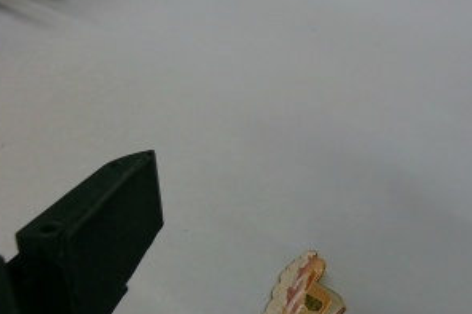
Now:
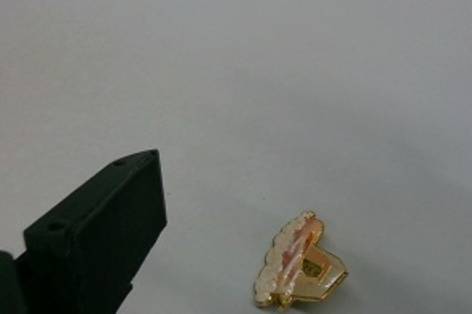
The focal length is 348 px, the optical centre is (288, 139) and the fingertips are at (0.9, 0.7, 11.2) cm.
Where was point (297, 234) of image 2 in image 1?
[301, 272]
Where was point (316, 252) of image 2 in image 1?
[318, 289]
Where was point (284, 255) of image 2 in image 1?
[289, 291]
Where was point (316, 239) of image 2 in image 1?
[318, 277]
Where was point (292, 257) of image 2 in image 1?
[296, 292]
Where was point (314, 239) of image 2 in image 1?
[316, 277]
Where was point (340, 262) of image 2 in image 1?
[339, 298]
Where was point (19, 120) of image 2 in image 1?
[56, 159]
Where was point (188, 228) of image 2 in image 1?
[202, 264]
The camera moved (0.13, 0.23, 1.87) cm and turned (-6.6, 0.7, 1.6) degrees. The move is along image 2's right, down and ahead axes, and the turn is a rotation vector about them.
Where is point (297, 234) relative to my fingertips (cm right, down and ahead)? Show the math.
Same point in image 1: (301, 272)
Lens distortion: small
Corrected for the turn = (301, 272) rotated by (6.6, -0.7, -1.6) degrees = (299, 227)
Shift in y = 227 - 234 = -7 px, too small to triangulate
Depth ≈ 13.0 cm
Right of the camera = (x - centre x) * depth / focal length = (297 - 288) * 13.0 / 348 = 0.3 cm
Down from the camera = (y - centre y) * depth / focal length = (234 - 139) * 13.0 / 348 = 3.5 cm
Offset = (right, down, depth) - fingertips = (0.3, 3.5, 13.0) - (0.9, 0.7, 11.2) = (-0.6, 2.8, 1.8) cm
Would the fingertips close on that exact spot? no
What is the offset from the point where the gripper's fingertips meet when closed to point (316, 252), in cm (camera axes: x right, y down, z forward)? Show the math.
Same point in image 1: (318, 289)
Lens distortion: small, but the point shifts too little to triangulate reliably
Depth ≈ 12.3 cm
Right of the camera = (x - centre x) * depth / focal length = (316 - 288) * 12.3 / 348 = 1.0 cm
Down from the camera = (y - centre y) * depth / focal length = (252 - 139) * 12.3 / 348 = 4.0 cm
Offset = (right, down, depth) - fingertips = (1.0, 4.0, 12.3) - (0.9, 0.7, 11.2) = (0.1, 3.3, 1.1) cm
Would the fingertips close on that exact spot? no
